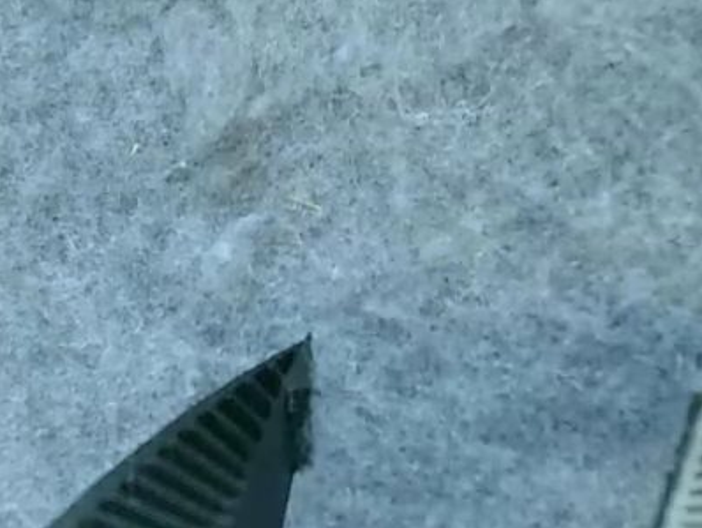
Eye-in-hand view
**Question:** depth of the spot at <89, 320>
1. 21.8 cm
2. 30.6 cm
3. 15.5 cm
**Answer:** 3. 15.5 cm

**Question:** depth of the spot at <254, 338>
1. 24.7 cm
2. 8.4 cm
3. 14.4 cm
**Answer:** 3. 14.4 cm

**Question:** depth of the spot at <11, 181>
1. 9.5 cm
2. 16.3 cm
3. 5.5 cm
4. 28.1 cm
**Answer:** 2. 16.3 cm

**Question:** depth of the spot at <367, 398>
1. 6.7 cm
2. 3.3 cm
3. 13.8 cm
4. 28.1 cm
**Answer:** 3. 13.8 cm

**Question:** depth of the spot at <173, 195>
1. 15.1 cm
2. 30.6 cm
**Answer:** 1. 15.1 cm

